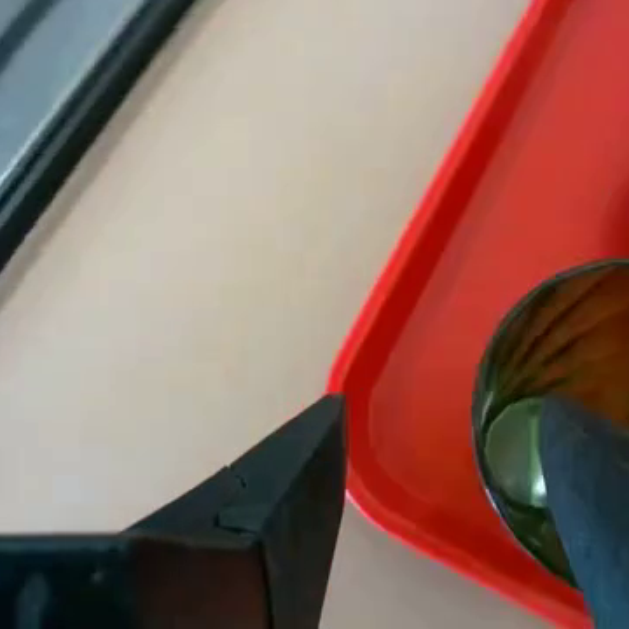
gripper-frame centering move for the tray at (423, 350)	right by 0.005 m, then down by 0.061 m
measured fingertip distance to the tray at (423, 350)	0.191 m
